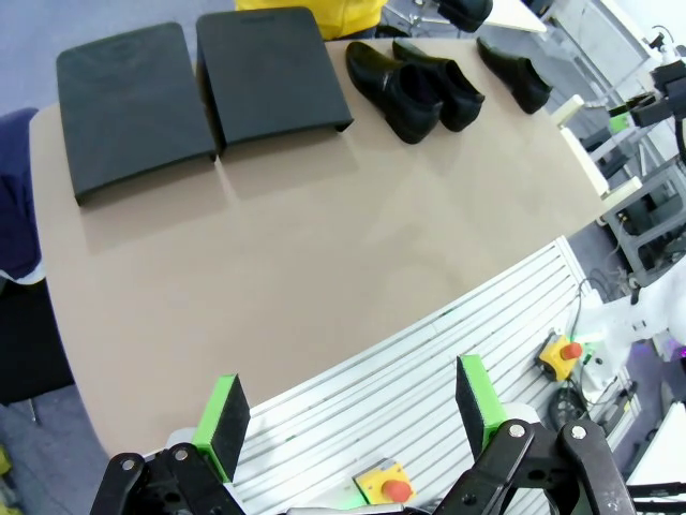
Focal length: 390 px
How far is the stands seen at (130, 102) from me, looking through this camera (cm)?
46.7

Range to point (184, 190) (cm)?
54.4

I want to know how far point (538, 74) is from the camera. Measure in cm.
84.6

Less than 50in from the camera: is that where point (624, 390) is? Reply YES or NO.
YES

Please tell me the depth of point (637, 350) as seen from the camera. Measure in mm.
2022

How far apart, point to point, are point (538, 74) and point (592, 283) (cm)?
165.3

